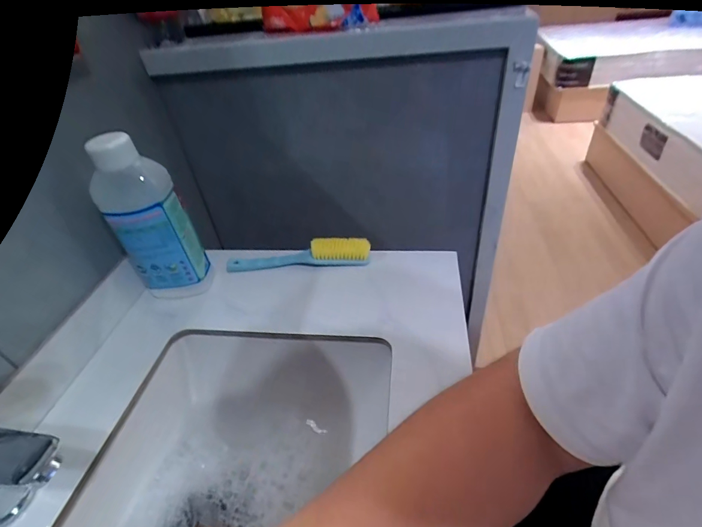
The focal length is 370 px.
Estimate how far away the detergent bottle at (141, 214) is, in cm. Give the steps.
Opposite edges: (104, 132), (187, 296)
True size across the line of sight: about 24.9 cm
Size in pixels = sqrt((187 - 104)^2 + (296 - 132)^2) = 184 px
Distance from the camera = focal length * true size / size in pixels = 370 * 24.9 / 184 = 50.1 cm
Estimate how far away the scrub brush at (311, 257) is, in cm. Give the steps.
Opposite edges: (230, 259), (370, 253)
True size across the line of sight: about 22.1 cm
Size in pixels = sqrt((370 - 230)^2 + (259 - 253)^2) = 140 px
Distance from the camera = focal length * true size / size in pixels = 370 * 22.1 / 140 = 58.4 cm
